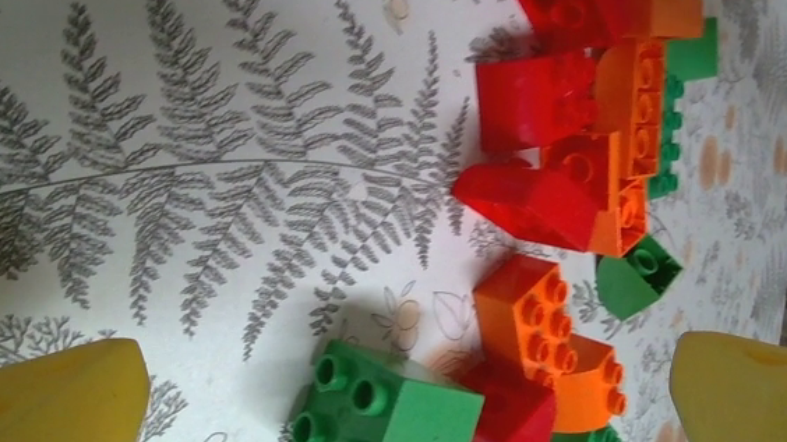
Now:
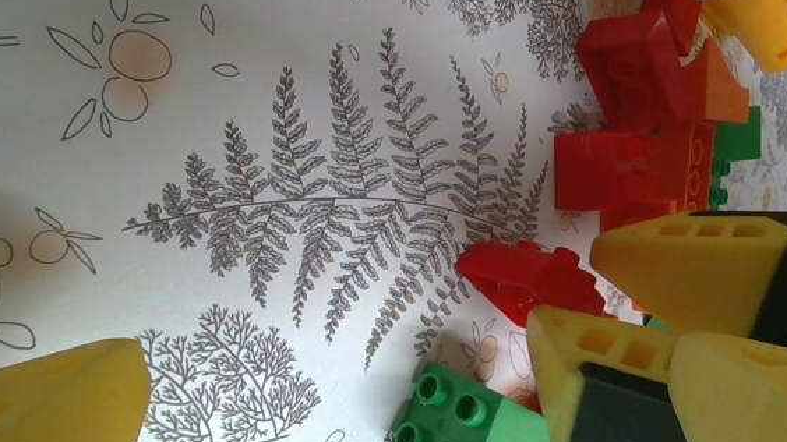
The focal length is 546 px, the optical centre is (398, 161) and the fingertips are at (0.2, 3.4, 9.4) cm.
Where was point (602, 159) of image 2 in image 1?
[535, 89]
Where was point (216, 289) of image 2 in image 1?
[8, 296]
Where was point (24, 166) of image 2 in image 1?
out of view
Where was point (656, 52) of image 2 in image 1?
out of view
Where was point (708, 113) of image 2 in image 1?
[654, 29]
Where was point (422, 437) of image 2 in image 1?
[319, 428]
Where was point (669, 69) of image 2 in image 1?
out of view
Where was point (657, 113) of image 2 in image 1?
[595, 33]
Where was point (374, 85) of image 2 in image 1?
[216, 20]
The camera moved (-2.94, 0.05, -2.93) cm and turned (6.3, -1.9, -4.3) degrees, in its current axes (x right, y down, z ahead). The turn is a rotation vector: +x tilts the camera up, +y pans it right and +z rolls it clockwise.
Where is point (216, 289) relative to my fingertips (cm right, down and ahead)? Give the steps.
Match in image 1: (8, 296)
Lens distortion: small
With the camera's turn undone = (8, 296) rotated by (-6.3, 1.9, 4.3) degrees = (12, 328)
Disparity in x = 12 - 216 = -204 px
Pixels from centre = 12 - 398 = -386 px
Depth = (focal length × move right - pixels from centre × move ahead) / disparity = (546 × (-2.94) - (-386) × (-2.93)) / (-204) = (-1605.24 - 1130.98) / (-204) = -2736.22 / (-204) = 13.4 cm
Right of the camera = (x - centre x) × depth / focal length = (216 - 398) × 13.4 / 546 = -4.5 cm
Down from the camera = (y - centre y) × depth / focal length = (289 - 161) × 13.4 / 546 = 3.1 cm
Offset = (right, down, depth) - fingertips = (-4.5, 3.1, 13.4) - (0.2, 3.4, 9.4) = (-4.7, -0.3, 4.0) cm
If I closed now, would that point be between the fingertips? no
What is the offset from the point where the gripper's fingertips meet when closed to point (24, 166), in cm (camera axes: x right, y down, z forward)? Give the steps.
Match in image 1: out of view, so can't triangulate
Depth by eye ≈ 10.4 cm
Right of the camera = (x - centre x) × depth / focal length = (24 - 398) × 10.4 / 546 = -7.1 cm
Down from the camera = (y - centre y) × depth / focal length = (166 - 161) × 10.4 / 546 = 0.1 cm
Offset = (right, down, depth) - fingertips = (-7.1, 0.1, 10.4) - (0.2, 3.4, 9.4) = (-7.3, -3.3, 1.0) cm
If I closed now, would that point be between the fingertips? no
